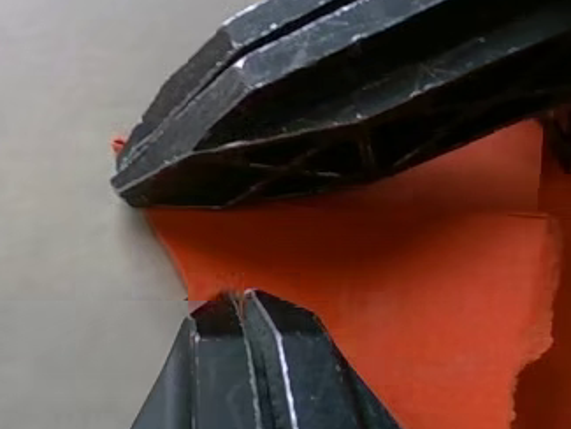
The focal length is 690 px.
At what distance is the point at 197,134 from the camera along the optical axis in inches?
3.88

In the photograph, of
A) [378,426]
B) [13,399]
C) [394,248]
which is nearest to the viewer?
[378,426]

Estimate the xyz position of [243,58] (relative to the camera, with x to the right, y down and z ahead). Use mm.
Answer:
(-6, -21, 97)

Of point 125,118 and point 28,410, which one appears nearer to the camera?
point 28,410

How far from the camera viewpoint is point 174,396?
0.224 ft

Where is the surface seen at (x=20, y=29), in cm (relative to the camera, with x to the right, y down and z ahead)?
(-5.4, -3.8, 13.9)

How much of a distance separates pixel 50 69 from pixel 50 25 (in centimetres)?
1.4

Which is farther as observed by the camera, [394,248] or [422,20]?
[394,248]

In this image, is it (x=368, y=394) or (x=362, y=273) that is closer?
(x=368, y=394)

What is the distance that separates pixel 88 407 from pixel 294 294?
35 millimetres

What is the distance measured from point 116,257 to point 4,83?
0.05 metres

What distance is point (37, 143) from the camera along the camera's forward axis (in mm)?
122

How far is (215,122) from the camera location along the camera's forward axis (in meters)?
0.10

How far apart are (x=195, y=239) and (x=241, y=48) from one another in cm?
3.2

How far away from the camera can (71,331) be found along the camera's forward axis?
100 mm

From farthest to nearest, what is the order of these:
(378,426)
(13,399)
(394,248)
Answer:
1. (394,248)
2. (13,399)
3. (378,426)

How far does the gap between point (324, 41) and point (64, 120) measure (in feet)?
0.19

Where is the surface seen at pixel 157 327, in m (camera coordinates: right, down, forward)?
(-0.020, 0.017, 0.104)

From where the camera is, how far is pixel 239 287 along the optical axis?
107mm

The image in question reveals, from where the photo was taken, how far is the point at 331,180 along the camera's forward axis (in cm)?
10.8

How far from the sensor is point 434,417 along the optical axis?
92mm

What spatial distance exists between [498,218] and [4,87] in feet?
0.30

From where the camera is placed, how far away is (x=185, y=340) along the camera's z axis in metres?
0.07
